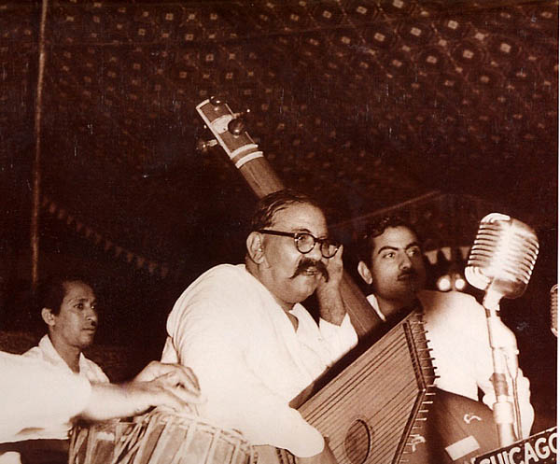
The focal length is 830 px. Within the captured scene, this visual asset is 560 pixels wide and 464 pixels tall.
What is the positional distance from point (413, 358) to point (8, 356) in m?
1.87

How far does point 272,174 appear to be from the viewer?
4086 mm

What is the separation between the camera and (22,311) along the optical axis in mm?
3916

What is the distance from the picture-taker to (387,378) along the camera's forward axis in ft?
12.5

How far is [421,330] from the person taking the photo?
3918mm

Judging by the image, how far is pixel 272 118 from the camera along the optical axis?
13.7ft

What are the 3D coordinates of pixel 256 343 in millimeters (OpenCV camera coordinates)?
(-110, 512, 3848)

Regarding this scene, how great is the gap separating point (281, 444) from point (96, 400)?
86cm

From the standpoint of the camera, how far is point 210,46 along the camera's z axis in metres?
4.19

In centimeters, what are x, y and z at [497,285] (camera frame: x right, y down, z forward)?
(104, 25, 398)

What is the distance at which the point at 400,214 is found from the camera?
4.07 m

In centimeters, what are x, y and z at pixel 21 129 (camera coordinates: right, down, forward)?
(-127, -50, 410)

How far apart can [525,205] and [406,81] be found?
0.84 m

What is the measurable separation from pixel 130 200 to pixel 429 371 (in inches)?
64.7

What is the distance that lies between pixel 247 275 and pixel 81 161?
3.25 feet

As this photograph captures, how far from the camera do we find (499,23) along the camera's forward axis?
4141mm

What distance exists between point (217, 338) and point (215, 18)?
161 centimetres

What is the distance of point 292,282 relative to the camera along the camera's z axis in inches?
156
